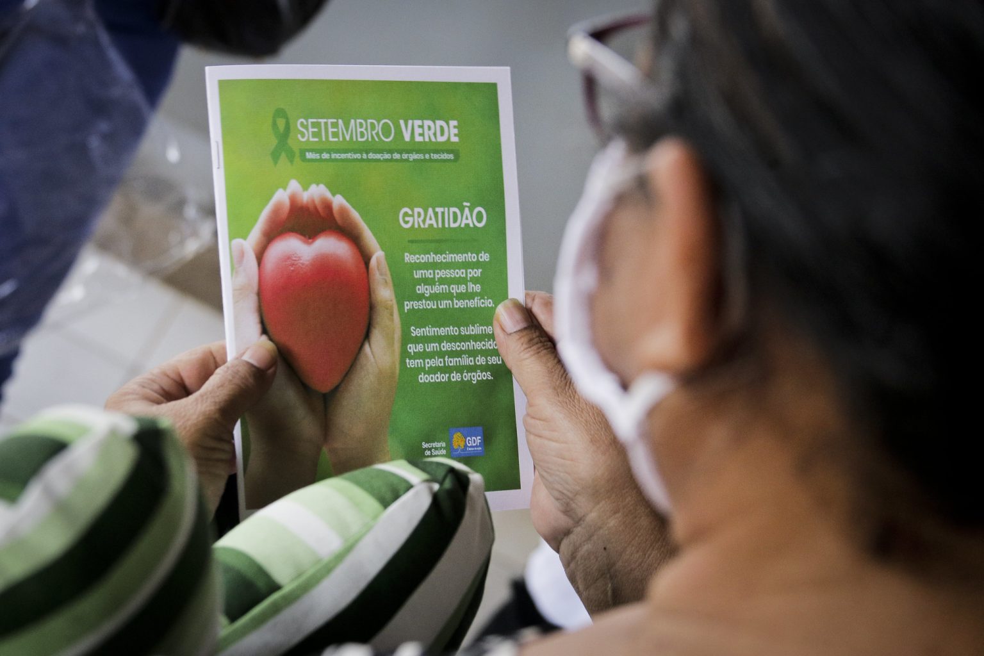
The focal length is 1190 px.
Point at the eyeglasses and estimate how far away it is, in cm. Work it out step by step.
Location: (610, 67)
Opposite edges: (608, 16), (610, 136)
Size in the image = √((610 - 608)² + (136 - 16)²) = 120 px
Real size ≈ 3.7 cm
Depth = focal length × real size / size in the image = 1190 × 3.7 / 120 = 36.7 cm
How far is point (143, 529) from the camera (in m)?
0.342
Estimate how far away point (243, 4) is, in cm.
72.3
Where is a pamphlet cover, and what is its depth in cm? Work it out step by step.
Location: (371, 270)
Opposite edges: (347, 69), (402, 474)
Size in the image = √((402 - 347)² + (474 - 69)²) = 409 px
Real size ≈ 20.1 cm
Depth = focal length × real size / size in the image = 1190 × 20.1 / 409 = 58.5 cm
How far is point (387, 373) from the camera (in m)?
0.585
